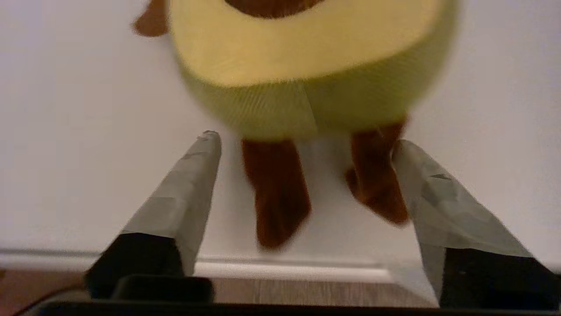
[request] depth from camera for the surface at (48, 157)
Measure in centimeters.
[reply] About 20.5 centimeters.
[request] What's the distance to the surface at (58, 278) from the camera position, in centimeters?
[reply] About 61.4 centimeters.
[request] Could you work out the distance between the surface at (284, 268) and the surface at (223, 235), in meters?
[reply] About 0.047 meters.
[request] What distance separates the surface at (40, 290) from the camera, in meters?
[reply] About 0.609 meters.
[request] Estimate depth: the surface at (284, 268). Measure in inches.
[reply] About 7.6 inches.
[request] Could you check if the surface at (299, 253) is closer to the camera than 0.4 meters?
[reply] Yes.
